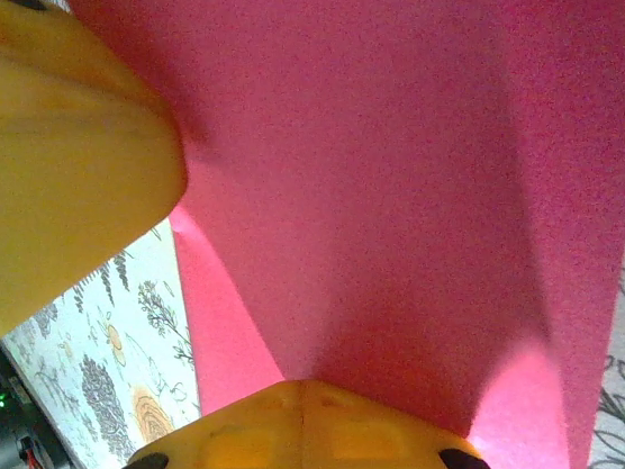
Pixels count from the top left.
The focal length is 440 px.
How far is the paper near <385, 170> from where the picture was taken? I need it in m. ~0.067 meters.
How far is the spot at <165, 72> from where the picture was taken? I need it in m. ~0.099 meters.
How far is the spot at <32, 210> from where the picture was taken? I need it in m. ~0.051 meters.
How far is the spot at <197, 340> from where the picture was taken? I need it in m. ~0.122 meters.
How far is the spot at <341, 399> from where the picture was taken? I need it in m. ~0.080 meters.
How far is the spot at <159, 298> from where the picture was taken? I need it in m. ~0.133 meters.
